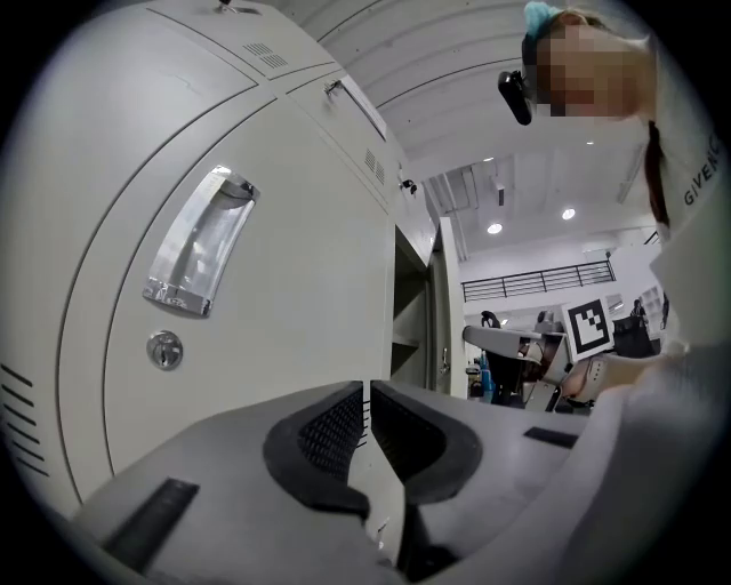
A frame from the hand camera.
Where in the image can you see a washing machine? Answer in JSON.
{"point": null}

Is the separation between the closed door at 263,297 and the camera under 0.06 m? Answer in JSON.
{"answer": false}

